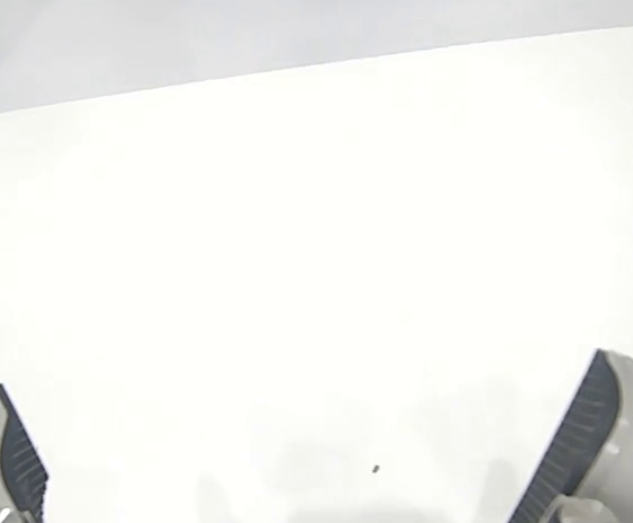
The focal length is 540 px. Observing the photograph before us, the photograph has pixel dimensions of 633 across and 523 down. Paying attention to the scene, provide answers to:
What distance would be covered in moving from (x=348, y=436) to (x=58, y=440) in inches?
5.86

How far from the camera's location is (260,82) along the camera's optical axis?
380mm

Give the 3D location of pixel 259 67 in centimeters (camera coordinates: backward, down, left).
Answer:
(-160.8, -54.2, 15.0)

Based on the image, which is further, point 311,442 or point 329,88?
point 329,88

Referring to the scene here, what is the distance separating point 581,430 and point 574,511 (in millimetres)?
16

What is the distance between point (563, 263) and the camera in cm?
25.8

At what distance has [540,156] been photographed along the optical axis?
29.7 centimetres

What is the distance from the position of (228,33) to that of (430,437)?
1.715 meters

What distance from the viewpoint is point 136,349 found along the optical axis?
0.277 metres

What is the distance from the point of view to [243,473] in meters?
0.227

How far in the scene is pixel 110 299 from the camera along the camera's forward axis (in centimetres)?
30.0

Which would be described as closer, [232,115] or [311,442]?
[311,442]

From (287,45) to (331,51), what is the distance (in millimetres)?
138

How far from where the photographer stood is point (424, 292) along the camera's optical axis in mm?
263

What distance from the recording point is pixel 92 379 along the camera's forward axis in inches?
10.69

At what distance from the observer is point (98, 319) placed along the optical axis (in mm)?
294

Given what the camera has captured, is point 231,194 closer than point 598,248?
No

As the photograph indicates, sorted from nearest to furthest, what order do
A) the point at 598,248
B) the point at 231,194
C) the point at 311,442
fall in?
the point at 311,442 < the point at 598,248 < the point at 231,194

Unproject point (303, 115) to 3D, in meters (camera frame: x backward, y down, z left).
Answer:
(-0.352, -0.089, 0.006)

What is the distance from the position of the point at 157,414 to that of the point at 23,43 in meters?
2.216

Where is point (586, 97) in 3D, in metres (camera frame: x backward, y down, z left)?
(-0.313, -0.085, -0.143)

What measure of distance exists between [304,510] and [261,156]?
21.1 cm

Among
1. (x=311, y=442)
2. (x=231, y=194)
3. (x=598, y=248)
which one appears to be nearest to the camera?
(x=311, y=442)
